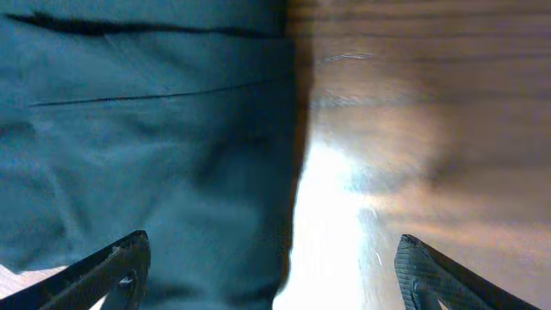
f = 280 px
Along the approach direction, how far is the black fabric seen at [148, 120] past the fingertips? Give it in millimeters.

41

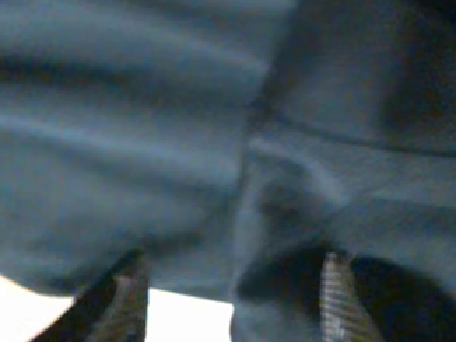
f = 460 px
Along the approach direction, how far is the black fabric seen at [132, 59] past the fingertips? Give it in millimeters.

94

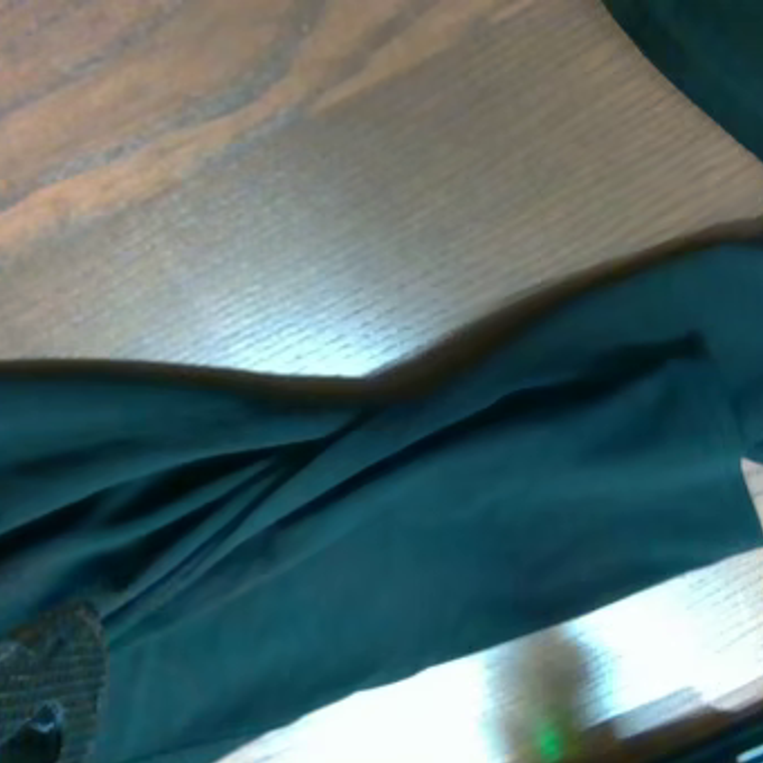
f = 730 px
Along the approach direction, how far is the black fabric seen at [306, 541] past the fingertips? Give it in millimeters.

193

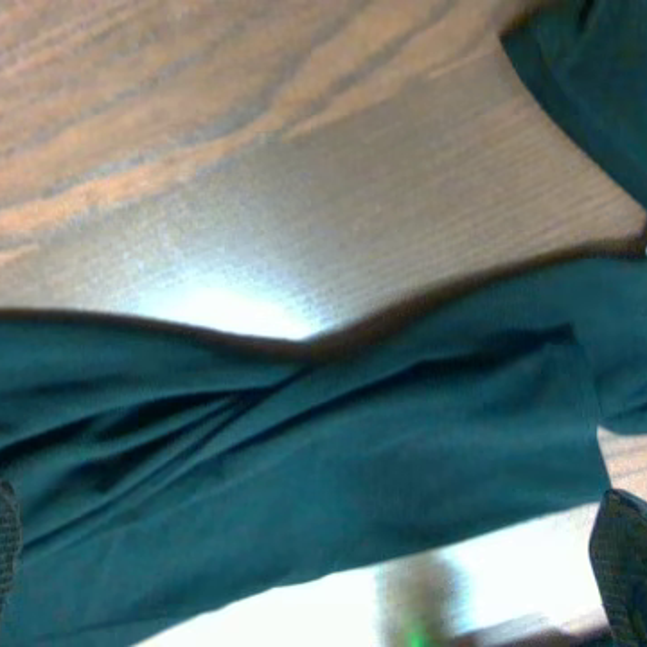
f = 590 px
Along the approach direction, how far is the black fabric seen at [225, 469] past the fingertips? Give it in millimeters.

193

